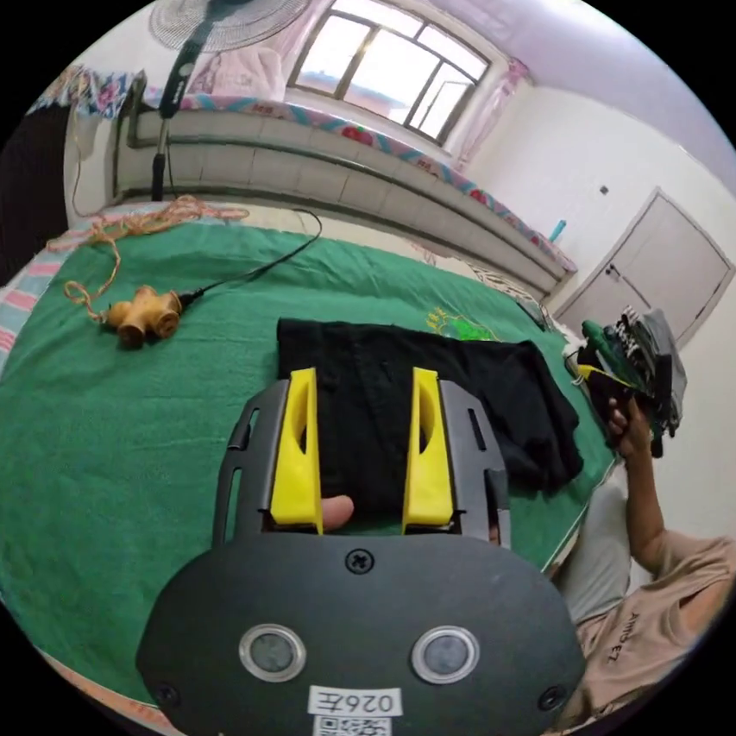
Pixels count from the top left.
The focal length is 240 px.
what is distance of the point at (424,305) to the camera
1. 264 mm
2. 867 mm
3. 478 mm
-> 3
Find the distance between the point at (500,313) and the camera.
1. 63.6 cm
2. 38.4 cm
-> 1
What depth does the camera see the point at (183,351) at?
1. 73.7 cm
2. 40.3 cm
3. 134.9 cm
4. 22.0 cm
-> 4
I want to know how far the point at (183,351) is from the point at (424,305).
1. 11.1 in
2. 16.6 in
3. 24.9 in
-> 2
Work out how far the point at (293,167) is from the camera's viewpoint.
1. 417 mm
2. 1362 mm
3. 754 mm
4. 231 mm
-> 3
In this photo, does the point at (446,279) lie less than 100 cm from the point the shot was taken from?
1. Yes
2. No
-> 1
